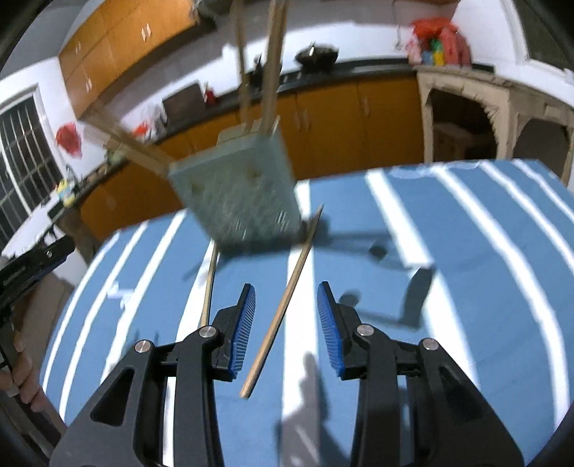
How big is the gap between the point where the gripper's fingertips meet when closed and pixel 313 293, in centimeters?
10.0

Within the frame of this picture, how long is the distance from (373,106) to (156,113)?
186.1cm

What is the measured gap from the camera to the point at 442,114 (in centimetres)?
99.5

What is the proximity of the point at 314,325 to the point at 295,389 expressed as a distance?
0.06 meters

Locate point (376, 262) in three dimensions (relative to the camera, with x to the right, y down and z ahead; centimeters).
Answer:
(9.9, 3.2, 22.7)

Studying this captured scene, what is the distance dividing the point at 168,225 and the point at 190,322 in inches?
11.01

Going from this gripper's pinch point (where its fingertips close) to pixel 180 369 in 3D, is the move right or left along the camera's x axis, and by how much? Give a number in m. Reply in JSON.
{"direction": "left", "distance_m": 0.035}

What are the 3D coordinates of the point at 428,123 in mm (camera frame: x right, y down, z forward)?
(877, -675, 1038)

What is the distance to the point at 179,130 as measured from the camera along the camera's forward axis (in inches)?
50.02

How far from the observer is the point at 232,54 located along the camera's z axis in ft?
4.42

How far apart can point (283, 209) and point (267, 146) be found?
77mm

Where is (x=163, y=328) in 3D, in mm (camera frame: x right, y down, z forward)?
(-156, 120, 231)

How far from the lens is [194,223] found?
40.2 centimetres

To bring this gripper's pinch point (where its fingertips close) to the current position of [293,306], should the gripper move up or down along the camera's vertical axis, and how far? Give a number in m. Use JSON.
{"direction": "down", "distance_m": 0.038}

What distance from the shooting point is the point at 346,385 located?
0.466 feet

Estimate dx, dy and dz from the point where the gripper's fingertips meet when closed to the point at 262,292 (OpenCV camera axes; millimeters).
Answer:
(-28, 30, 111)

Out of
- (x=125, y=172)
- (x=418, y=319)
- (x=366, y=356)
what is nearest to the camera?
(x=366, y=356)

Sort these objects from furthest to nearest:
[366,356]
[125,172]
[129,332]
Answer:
[125,172], [129,332], [366,356]

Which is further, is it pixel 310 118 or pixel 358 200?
pixel 310 118

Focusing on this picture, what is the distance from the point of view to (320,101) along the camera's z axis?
113.4cm

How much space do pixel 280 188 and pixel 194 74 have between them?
6.514ft

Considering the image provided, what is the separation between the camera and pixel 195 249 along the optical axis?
341 millimetres

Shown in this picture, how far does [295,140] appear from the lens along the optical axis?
1314 mm

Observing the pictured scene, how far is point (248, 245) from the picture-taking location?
28.6 cm

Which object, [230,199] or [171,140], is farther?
[171,140]

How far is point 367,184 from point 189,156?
1.42m

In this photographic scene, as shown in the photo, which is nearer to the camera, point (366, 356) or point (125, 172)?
point (366, 356)
